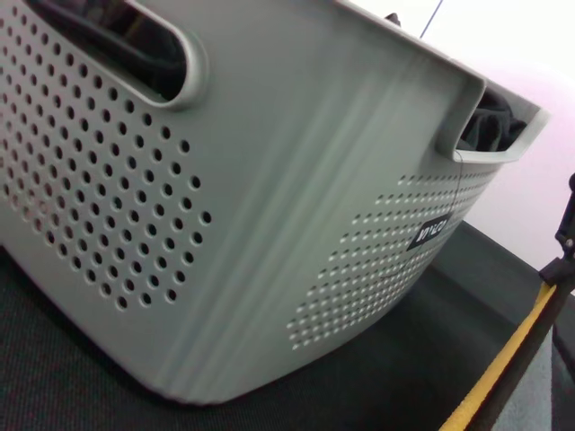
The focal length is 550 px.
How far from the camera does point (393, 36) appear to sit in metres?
0.17

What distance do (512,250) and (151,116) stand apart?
67.4 centimetres

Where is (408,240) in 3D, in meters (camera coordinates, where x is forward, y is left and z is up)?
(0.302, -0.070, -0.012)

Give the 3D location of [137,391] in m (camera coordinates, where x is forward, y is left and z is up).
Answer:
(0.249, 0.065, -0.078)

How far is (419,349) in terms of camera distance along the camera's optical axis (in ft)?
1.32

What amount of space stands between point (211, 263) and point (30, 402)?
0.09 metres

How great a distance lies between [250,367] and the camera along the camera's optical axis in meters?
0.25

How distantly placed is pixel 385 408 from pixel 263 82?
21.9 centimetres

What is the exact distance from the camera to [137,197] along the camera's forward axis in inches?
8.93

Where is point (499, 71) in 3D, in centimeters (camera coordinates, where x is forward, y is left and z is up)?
(75.3, -29.8, 20.1)

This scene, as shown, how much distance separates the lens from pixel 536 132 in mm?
387

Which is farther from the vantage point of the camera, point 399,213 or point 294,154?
point 399,213

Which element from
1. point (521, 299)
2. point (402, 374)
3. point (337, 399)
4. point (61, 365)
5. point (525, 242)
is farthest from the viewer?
point (525, 242)

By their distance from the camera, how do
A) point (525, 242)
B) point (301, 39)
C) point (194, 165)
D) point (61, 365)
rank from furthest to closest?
point (525, 242) > point (61, 365) > point (194, 165) > point (301, 39)

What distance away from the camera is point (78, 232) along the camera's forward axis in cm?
24.7

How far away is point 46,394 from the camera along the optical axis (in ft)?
0.74

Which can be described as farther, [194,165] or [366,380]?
[366,380]

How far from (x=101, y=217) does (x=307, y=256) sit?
0.09 meters

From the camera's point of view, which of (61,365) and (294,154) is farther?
(61,365)

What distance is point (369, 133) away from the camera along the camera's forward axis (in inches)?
7.73

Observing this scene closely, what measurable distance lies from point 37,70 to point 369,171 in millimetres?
155

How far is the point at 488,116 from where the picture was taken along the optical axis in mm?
367

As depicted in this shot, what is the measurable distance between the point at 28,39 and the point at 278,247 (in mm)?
150
